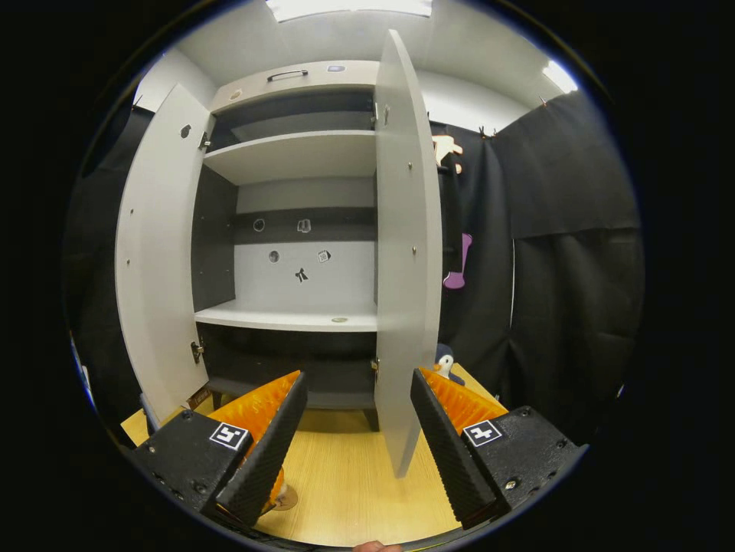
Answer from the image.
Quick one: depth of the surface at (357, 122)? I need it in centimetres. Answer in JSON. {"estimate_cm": 51.8}
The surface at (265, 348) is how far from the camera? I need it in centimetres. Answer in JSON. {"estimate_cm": 69.3}
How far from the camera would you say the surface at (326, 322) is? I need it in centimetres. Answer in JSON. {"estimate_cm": 48.0}
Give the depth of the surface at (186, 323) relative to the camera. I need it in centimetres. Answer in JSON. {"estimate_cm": 42.4}
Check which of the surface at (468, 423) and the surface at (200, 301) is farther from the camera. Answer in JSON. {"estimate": "surface at (200, 301)"}
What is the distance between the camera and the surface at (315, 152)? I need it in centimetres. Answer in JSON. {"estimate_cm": 49.2}
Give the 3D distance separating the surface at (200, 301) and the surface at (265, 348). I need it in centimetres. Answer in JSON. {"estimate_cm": 29.8}
